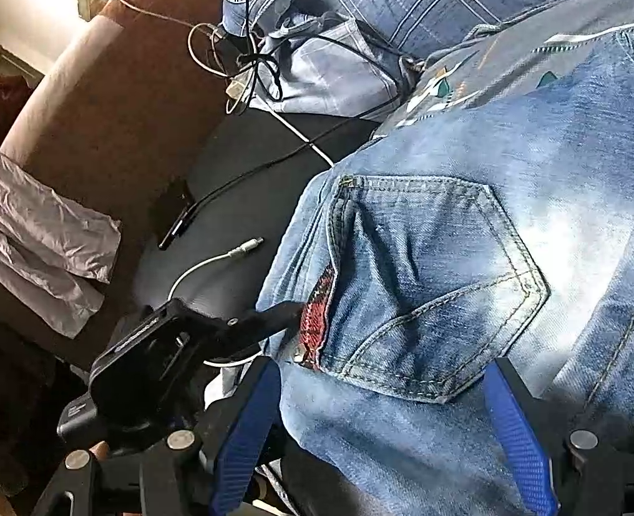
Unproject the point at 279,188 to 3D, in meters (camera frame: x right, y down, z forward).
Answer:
(-0.045, -0.079, 0.441)

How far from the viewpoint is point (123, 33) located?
1.919ft

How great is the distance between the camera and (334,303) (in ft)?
0.632

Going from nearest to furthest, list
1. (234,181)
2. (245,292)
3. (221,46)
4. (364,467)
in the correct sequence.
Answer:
(364,467) < (245,292) < (234,181) < (221,46)

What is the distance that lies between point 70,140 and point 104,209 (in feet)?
0.484

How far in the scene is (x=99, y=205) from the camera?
610mm

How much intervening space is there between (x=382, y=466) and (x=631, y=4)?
1.161ft

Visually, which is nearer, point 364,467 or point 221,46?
point 364,467

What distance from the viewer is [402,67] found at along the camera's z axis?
463mm

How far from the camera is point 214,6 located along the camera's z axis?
64.4 centimetres

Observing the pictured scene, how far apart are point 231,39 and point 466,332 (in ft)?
1.973

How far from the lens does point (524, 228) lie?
14.4 cm

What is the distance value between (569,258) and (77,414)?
27.2 centimetres

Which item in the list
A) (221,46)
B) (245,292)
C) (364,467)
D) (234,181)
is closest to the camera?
(364,467)

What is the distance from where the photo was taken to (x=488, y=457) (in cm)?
11.3

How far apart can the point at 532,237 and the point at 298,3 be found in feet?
1.812

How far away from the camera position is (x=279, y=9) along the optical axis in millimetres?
474

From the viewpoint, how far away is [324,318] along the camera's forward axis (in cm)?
19.2

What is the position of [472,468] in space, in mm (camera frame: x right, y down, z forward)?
(52, 75, 114)

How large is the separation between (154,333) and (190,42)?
22.24 inches

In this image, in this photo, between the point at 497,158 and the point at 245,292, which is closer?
the point at 497,158

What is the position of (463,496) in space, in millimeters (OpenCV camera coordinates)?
(47, 84, 108)

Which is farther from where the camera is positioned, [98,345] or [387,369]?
[98,345]
